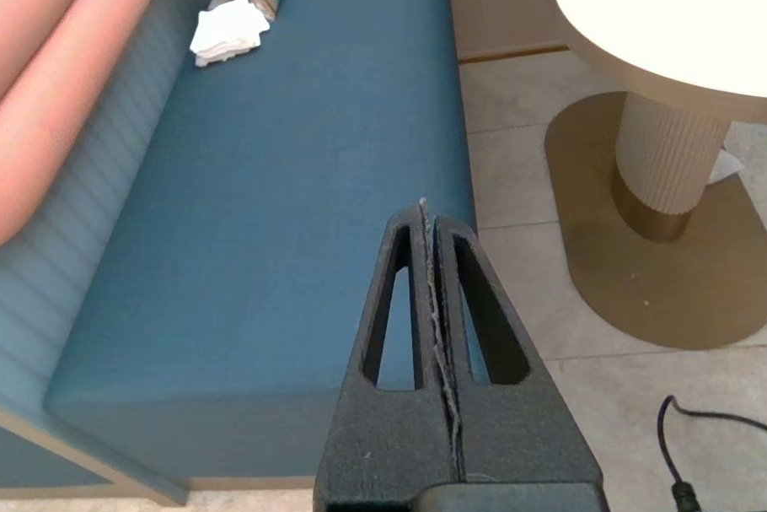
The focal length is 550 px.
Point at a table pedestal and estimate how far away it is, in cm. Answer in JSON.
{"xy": [674, 263], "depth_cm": 101.7}
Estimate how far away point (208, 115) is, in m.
0.992
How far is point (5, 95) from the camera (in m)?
0.657
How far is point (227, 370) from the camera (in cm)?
67.3
